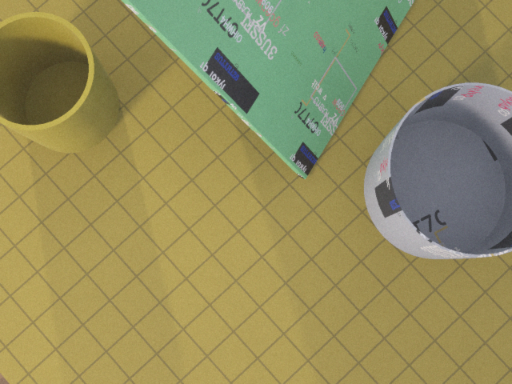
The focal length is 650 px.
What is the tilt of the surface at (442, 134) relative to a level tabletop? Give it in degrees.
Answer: 0
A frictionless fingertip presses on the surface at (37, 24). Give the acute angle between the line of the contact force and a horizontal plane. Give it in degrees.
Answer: 0
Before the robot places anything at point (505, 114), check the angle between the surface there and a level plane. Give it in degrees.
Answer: 90
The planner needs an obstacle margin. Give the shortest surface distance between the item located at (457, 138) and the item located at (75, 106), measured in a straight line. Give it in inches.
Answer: 5.3
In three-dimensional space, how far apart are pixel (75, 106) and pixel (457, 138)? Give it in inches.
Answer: 7.7
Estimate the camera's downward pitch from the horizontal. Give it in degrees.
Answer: 83
